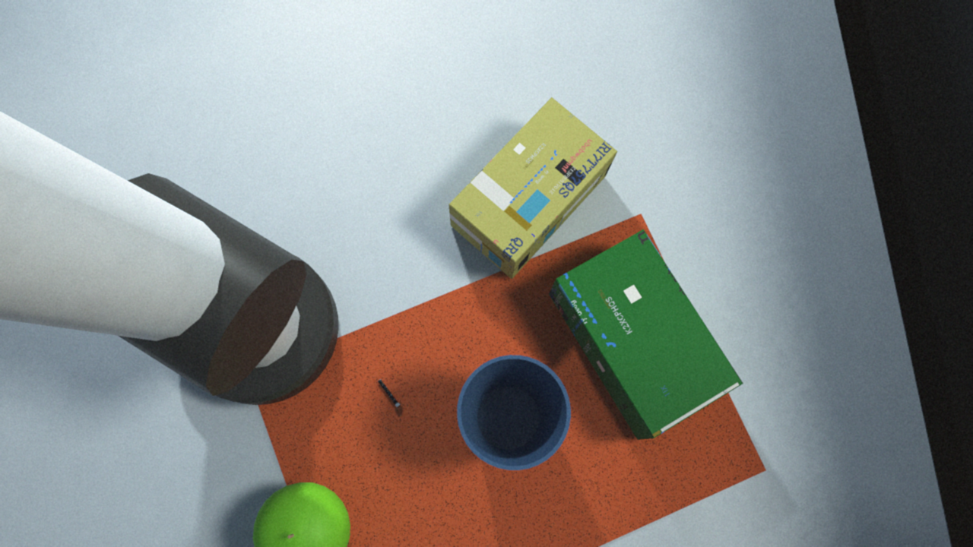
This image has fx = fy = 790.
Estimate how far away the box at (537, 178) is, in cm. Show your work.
Actual size ≈ 14.6 cm
Edges: (475, 247), (586, 125)
Apparent size = √((586 − 475)² + (247 − 125)²) = 165 px
Distance from the camera = focal length × actual size / apparent size = 790 × 14.6 / 165 = 69.9 cm
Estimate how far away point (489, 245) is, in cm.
68.5
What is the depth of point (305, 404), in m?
0.701
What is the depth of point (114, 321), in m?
0.395
